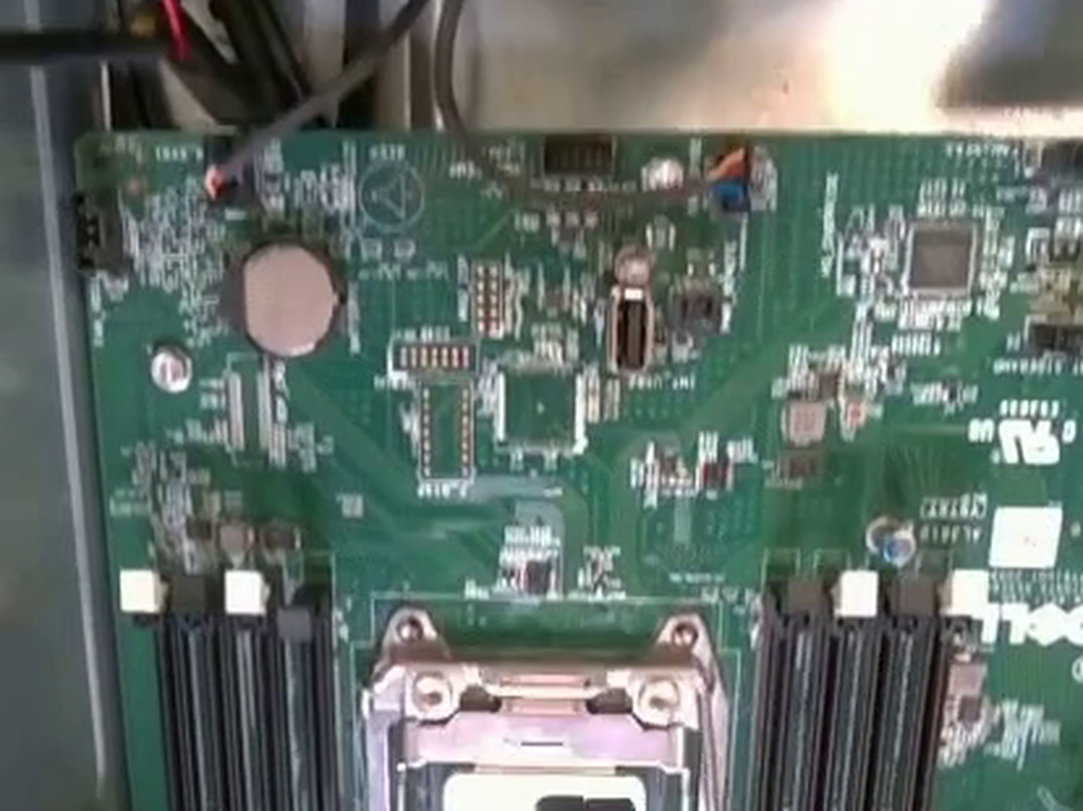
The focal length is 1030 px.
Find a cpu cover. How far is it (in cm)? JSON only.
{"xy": [537, 681], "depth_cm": 20.7}
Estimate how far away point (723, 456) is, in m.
0.20
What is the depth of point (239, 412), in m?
0.20
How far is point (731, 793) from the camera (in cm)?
21.5
